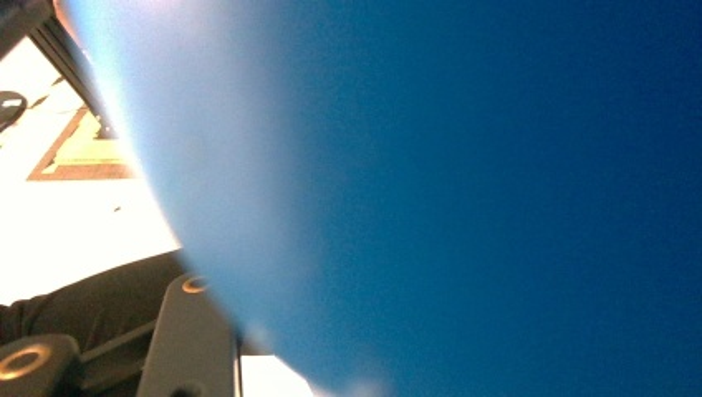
Q1. The spot at pixel (x=52, y=106) or the spot at pixel (x=113, y=227): which one is nearer the camera?
A1. The spot at pixel (x=113, y=227).

Q2. Please report the distance between the lens and the spot at pixel (x=68, y=131). [mm]
A2. 1455 millimetres.

Q3. Give me the direct distance from the spot at pixel (x=133, y=252) to the spot at pixel (x=113, y=227). [mm]
A3. 141 millimetres.

